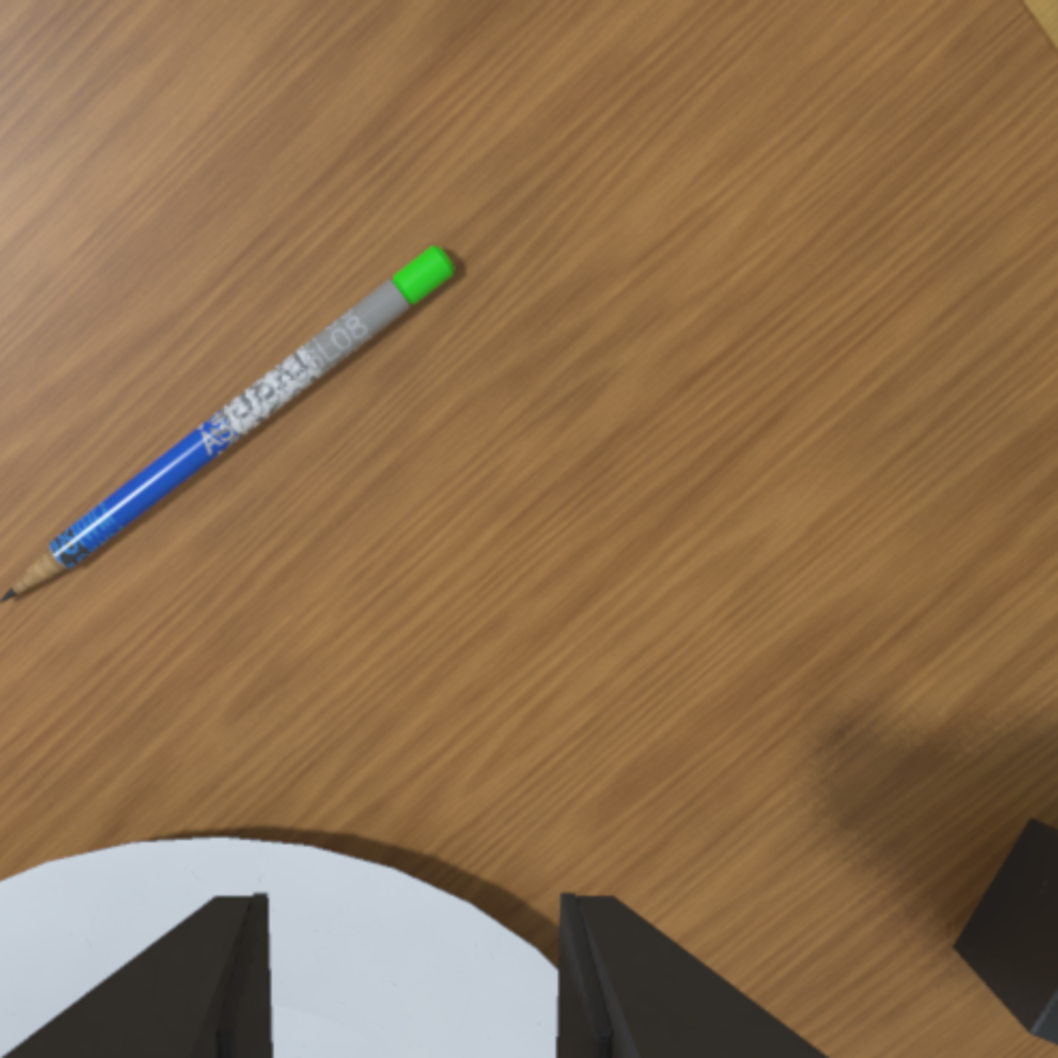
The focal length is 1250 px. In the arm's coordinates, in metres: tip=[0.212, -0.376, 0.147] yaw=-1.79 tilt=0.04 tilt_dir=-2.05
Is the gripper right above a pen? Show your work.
Pen: pixel (240, 417)
Where the gripper would land: (382, 579)
Error right in the picture ≈ -0.028 m
Error up in the picture ≈ 0.036 m
Picture right, in the arm's axes = (cos(yaw), sin(yaw)) = (cos(-1.79), sin(-1.79)) = (-0.217, -0.976)
Picture up, in the arm's axes = (-sin(yaw), cos(yaw)) = (0.976, -0.217)
Move = error right × picture right + error up × picture up = -0.028 × (-0.217, -0.976) + 0.036 × (0.976, -0.217) = (0.041, 0.020) m
Goal = tip + move = (0.212, -0.376) + (0.041, 0.020) = (0.253, -0.356) m
Length of the move = √(0.041² + 0.020²) = 0.046 m
Lined up (within 0.02 m)? 0.046 ≥ 0.02, so no
